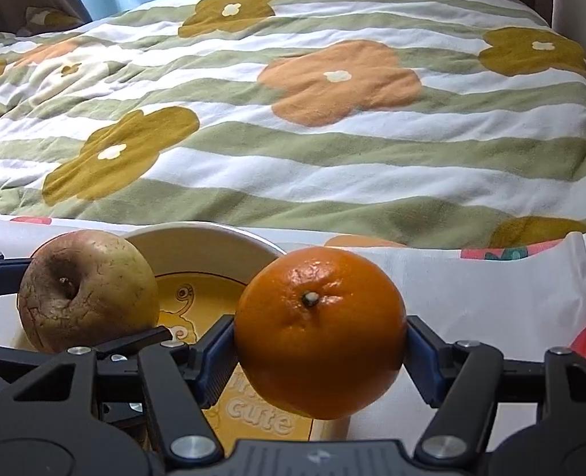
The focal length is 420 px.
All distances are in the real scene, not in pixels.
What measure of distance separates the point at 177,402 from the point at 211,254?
0.179 m

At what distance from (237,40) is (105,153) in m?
0.395

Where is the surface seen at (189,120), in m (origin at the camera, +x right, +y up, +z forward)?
(-0.175, 0.196, 0.684)

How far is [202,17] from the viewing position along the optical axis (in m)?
0.977

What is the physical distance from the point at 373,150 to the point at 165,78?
0.485m

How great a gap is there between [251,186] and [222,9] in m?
0.671

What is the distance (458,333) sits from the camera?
21.3 centimetres

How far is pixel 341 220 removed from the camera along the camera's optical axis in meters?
0.506

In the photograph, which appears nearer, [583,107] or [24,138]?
[583,107]

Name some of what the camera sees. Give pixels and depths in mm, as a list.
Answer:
- bed (311, 128): 629 mm

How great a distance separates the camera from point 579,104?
519 mm

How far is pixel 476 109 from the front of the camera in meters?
0.597

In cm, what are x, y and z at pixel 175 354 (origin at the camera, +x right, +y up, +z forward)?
(-2.9, -2.9, 10.0)

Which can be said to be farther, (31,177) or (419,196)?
(31,177)

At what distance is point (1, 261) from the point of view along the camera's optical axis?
17.6 cm

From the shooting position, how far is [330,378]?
0.111m

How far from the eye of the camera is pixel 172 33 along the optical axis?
971 millimetres

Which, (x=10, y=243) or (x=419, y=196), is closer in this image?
(x=10, y=243)
